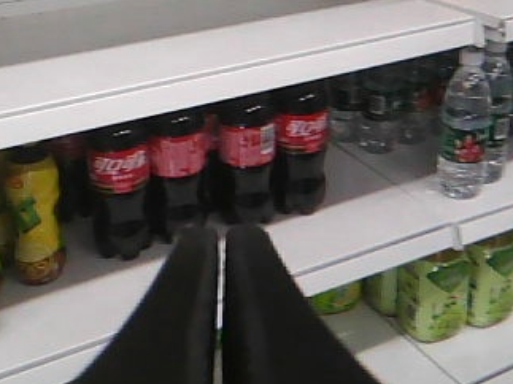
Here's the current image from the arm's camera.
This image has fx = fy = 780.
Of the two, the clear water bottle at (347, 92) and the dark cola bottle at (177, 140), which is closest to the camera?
The nearer one is the dark cola bottle.
